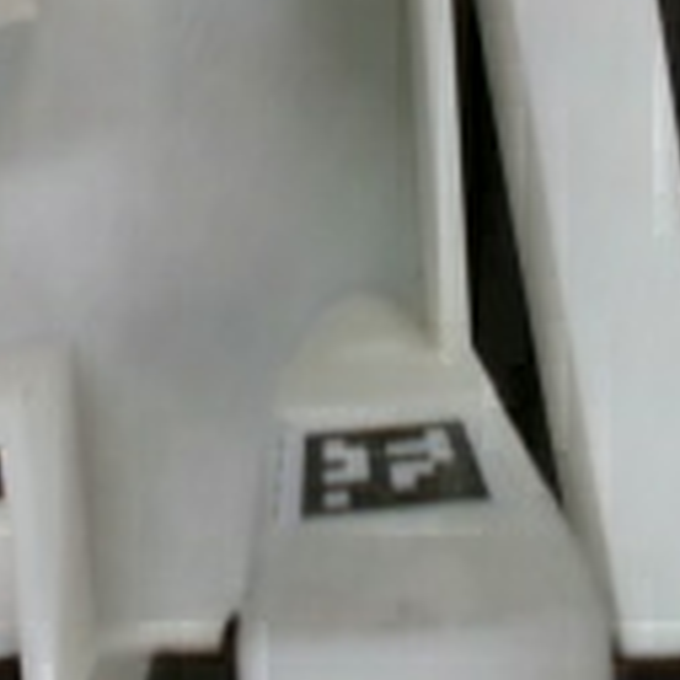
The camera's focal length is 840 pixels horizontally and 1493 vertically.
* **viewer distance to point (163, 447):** 15.4 cm.
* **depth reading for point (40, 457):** 13.3 cm.
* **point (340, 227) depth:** 14.9 cm.
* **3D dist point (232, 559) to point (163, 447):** 1.7 cm.
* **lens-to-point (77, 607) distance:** 14.3 cm.
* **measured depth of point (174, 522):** 15.5 cm.
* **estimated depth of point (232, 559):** 15.6 cm.
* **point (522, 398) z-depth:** 15.4 cm.
